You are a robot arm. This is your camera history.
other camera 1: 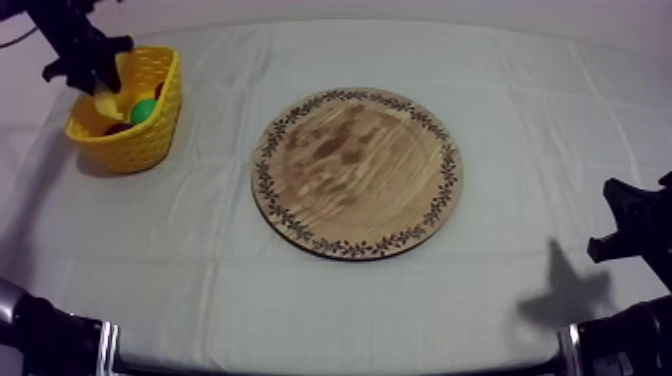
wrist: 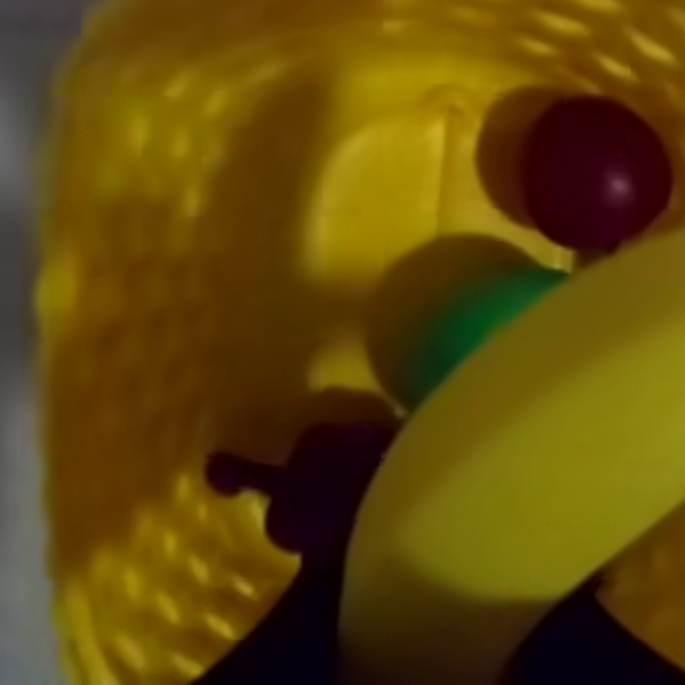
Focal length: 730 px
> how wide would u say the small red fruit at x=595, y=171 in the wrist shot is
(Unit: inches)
1.7 inches
